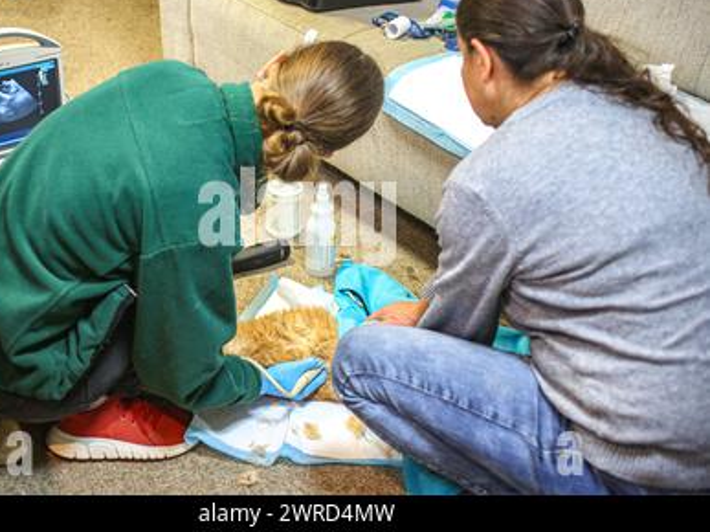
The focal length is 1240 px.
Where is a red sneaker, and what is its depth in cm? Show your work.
Location: (122, 432)
Endpoints: (48, 437), (188, 426)
Size in the image = √((188 − 48)² + (437 − 426)²) = 140 px
Physical size ≈ 26.5 cm
Depth = focal length × physical size / size in the image = 1240 × 26.5 / 140 = 234.7 cm
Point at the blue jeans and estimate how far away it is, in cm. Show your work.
Location: (463, 413)
Endpoints: (338, 351), (650, 490)
Size in the image = √((650 − 338)² + (490 − 351)²) = 342 px
Physical size ≈ 59.5 cm
Depth = focal length × physical size / size in the image = 1240 × 59.5 / 342 = 215.7 cm
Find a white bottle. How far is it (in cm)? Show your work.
Location: (321, 235)
Endpoints: (320, 276), (323, 184)
Size in the image = √((323 − 320)² + (276 − 184)²) = 92 px
Physical size ≈ 20.5 cm
Depth = focal length × physical size / size in the image = 1240 × 20.5 / 92 = 276.3 cm
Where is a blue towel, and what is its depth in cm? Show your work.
Location: (375, 298)
Endpoints: (362, 265), (459, 492)
Size in the image = √((459 − 362)² + (492 − 265)²) = 247 px
Physical size ≈ 54.2 cm
Depth = focal length × physical size / size in the image = 1240 × 54.2 / 247 = 272.1 cm
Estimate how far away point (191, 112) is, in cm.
207.0
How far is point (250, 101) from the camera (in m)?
2.102
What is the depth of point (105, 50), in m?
3.666
